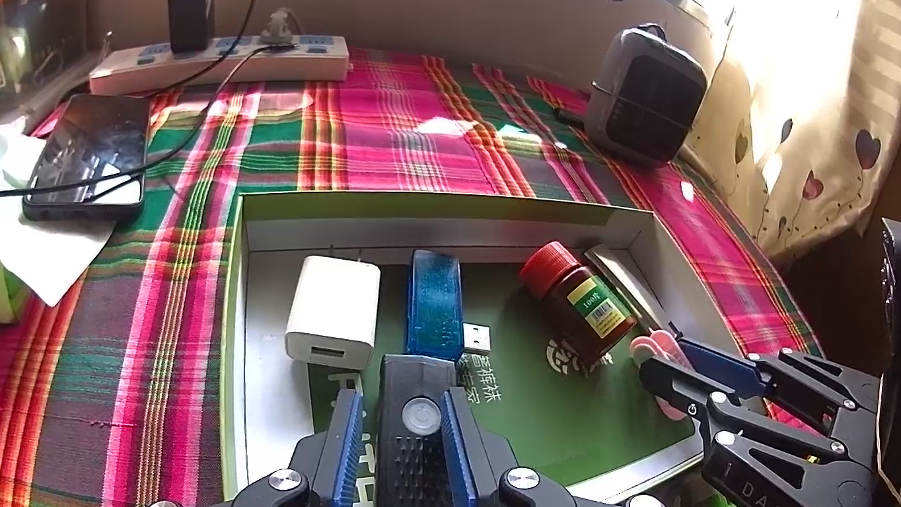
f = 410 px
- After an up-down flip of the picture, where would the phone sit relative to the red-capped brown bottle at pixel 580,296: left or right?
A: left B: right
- A
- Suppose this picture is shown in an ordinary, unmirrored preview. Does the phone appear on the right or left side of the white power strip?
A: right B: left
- B
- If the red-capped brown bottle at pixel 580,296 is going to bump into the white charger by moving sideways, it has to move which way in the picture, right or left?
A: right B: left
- B
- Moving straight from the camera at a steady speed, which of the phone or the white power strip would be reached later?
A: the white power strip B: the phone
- A
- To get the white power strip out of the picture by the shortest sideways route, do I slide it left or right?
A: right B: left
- B
